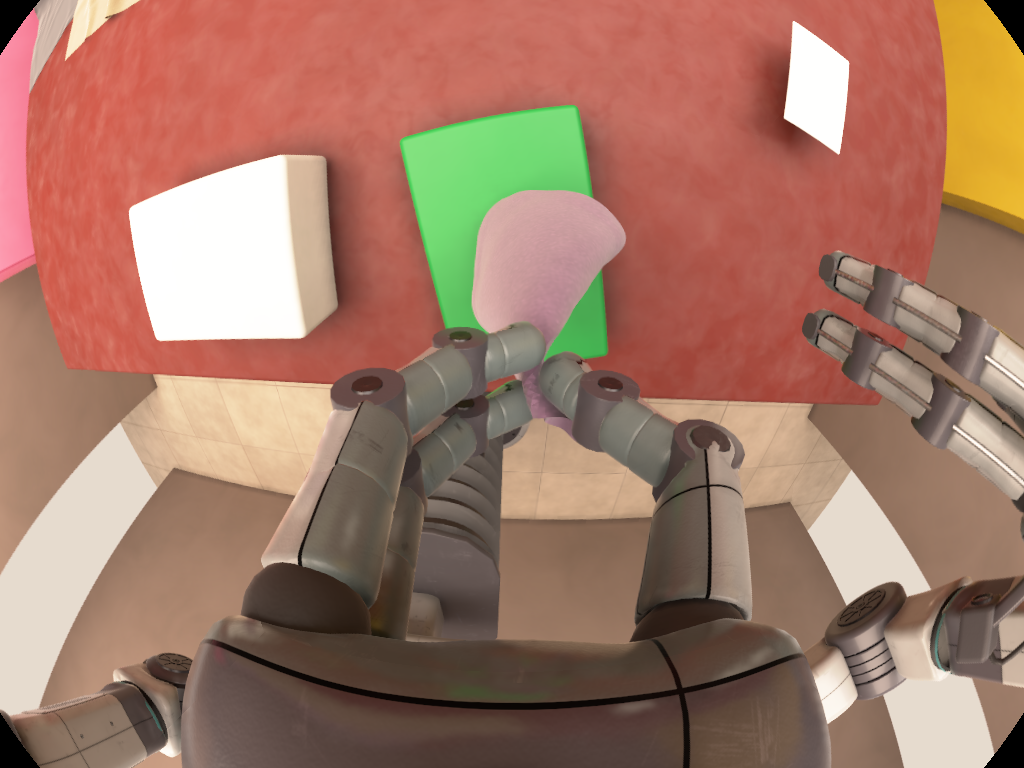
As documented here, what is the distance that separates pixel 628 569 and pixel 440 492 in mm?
1367

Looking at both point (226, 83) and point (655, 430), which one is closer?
point (655, 430)

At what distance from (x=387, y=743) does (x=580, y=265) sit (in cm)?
16.8

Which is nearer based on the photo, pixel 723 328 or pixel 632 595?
pixel 723 328

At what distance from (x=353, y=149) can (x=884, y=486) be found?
183.5 cm

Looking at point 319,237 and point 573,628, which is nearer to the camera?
point 319,237

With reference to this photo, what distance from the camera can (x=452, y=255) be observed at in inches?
12.51

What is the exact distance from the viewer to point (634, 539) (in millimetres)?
1605

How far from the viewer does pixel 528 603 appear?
4.328 ft

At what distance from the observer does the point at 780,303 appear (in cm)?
38.0

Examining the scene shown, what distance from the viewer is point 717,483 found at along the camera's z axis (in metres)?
0.067

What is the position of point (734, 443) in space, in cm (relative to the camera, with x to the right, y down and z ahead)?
(5.6, 1.5, 8.0)

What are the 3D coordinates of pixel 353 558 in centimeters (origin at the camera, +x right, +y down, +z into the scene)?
(-2.2, 2.4, 4.3)

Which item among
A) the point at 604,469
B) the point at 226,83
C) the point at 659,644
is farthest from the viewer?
the point at 604,469

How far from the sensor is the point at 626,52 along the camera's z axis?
0.246 m

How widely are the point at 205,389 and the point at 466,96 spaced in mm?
1815

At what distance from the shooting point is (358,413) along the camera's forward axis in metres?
0.067

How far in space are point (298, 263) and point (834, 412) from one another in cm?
191.8

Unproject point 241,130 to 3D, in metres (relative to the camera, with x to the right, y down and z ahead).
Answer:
(-0.315, -0.295, 0.271)

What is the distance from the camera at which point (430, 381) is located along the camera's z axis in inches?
3.36

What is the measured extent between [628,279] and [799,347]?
29.3cm

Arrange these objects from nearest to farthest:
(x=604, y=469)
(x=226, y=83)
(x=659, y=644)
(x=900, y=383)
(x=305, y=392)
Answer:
1. (x=659, y=644)
2. (x=900, y=383)
3. (x=226, y=83)
4. (x=305, y=392)
5. (x=604, y=469)

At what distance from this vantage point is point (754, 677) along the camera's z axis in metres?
0.024
